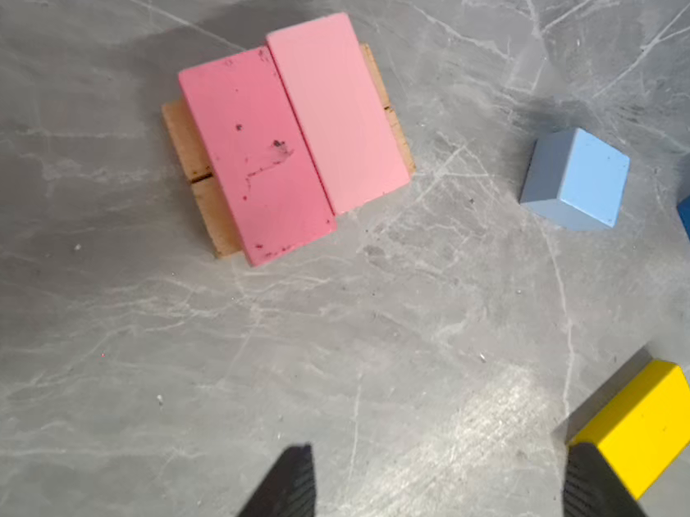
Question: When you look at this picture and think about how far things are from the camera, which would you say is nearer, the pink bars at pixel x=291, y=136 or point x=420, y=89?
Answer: The pink bars at pixel x=291, y=136 is nearer.

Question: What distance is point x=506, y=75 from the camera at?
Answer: The camera is 9 in from point x=506, y=75.

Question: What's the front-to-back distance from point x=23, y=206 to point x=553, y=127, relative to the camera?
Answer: Just about 2 in.

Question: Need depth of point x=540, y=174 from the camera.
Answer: About 9 in.

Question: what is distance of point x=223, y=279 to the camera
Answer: Approximately 8 in.

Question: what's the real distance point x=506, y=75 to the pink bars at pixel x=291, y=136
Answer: I get 4 in.

